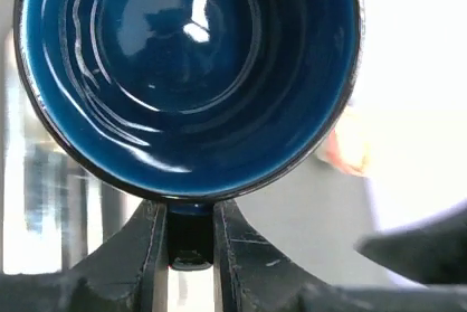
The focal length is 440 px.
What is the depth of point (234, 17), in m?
0.137
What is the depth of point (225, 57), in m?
0.142
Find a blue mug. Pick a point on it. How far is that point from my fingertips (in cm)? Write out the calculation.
Where the fingertips would meet: pixel (191, 198), depth ≈ 14.9 cm
Blue mug: pixel (189, 1), depth ≈ 13.5 cm
Forward = object depth − fingertip depth = 13.5 − 14.9 = -1.4 cm
Right of the fingertips ≈ -0.1 cm
Down from the fingertips ≈ -6.2 cm
Distance = √(forward² + right² + down²) = √((-1.4)² + (-0.1)² + (-6.2)²) = 6.4 cm
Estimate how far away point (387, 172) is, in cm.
85.8
